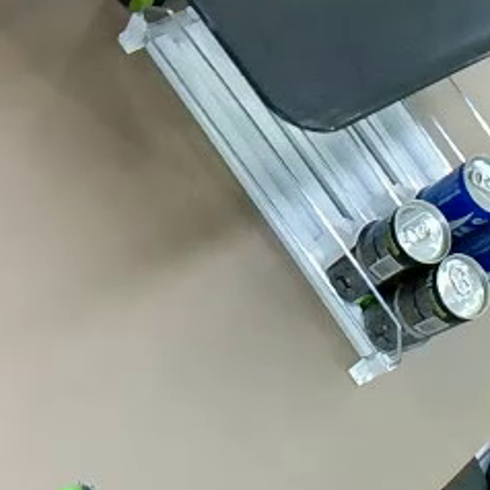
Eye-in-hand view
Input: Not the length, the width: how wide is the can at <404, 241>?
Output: 1.7 inches
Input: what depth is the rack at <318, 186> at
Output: 26.6 inches
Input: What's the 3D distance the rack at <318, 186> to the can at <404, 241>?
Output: 6.0 inches
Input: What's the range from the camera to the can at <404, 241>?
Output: 21.5 inches
